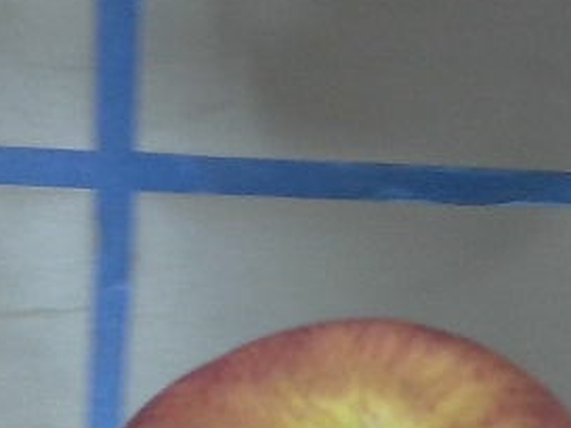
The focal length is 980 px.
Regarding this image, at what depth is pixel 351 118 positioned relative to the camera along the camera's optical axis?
0.754 feet

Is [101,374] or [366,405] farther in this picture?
[101,374]

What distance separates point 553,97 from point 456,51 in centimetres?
2.6

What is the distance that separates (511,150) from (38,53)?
0.112 m

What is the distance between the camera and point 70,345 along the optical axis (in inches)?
10.00

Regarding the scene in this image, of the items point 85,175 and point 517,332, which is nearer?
point 85,175

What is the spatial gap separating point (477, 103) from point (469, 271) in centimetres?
4.5

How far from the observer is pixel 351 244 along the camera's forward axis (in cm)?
24.4

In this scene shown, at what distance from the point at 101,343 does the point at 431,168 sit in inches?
3.77

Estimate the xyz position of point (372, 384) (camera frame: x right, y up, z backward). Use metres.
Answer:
(0.013, -0.026, -0.150)

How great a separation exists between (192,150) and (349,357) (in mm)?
91

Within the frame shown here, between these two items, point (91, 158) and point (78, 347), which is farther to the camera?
point (78, 347)

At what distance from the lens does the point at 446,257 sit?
0.247 meters

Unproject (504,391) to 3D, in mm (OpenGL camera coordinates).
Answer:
(34, -27, -150)

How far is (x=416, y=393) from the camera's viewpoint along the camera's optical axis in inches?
5.83

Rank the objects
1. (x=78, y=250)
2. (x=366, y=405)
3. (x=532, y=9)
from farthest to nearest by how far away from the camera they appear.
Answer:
(x=78, y=250), (x=532, y=9), (x=366, y=405)

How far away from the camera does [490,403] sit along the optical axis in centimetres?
14.7

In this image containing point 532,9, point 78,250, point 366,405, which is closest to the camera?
point 366,405

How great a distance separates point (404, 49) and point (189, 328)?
90 millimetres

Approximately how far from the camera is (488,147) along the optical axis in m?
0.235

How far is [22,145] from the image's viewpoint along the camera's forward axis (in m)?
0.229

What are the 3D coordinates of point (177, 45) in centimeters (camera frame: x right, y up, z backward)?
(-2.4, 3.8, -22.0)

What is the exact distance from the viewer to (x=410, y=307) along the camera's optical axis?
254 millimetres
